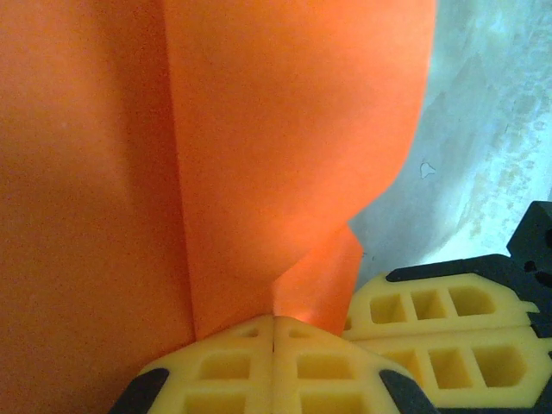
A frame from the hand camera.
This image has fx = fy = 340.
**Question:** Can you tell how far point (118,356) is from the camera?
**Answer:** 63 mm

**Question:** Next: point (423,333) or point (235,360), which is closer to the camera?
**Answer:** Point (235,360)

**Question:** What is the distance between the camera and point (504,240)?
**Answer:** 321 mm

**Question:** Quick one: depth of point (363,15)?
**Answer:** 81 mm

**Question:** point (363,65) or point (416,240) nearer to camera
**Answer:** Point (363,65)

**Question:** Please compute the straight-line distance between point (235,360) and point (423,333).
**Answer:** 57 mm

